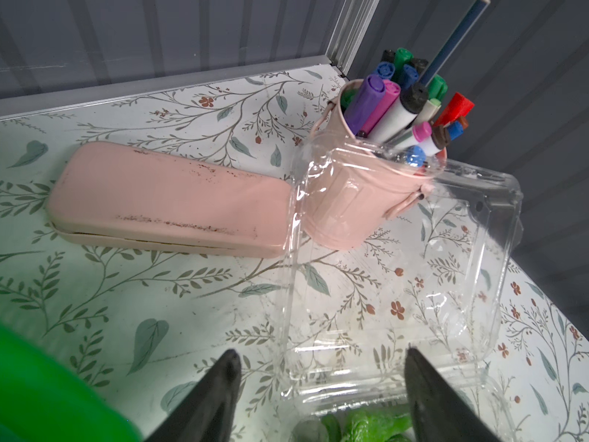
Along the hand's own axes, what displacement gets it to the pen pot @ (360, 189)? Right: 1.2 in, up: 1.0 in and forward: 4.2 in
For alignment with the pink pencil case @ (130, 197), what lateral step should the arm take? Left: 5.2 in
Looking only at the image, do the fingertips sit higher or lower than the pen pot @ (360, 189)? Lower
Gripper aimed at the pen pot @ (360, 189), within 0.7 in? No
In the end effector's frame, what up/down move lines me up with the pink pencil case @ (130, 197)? Up: 0.9 in
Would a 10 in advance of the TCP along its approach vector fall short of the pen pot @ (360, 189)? No
